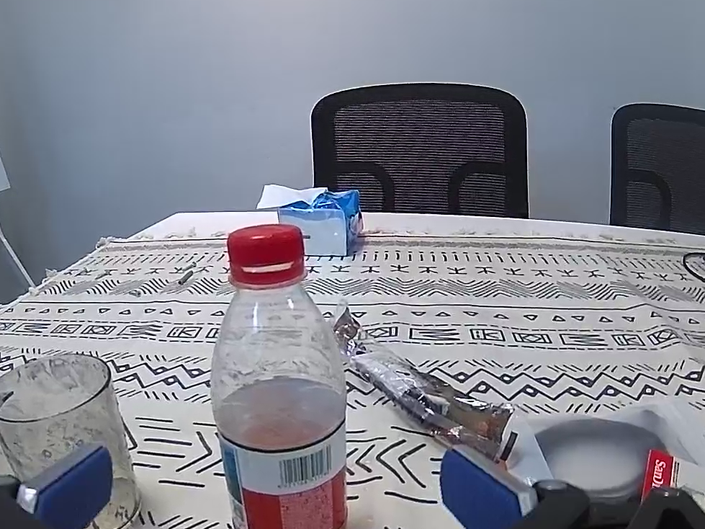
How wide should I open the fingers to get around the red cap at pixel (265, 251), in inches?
1.2 inches
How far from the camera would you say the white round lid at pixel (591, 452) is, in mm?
302 millimeters
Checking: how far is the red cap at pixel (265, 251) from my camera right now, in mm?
214 millimeters
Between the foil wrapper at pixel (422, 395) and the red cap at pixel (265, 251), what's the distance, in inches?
8.1 inches
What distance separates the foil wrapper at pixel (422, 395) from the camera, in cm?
37.0 centimeters
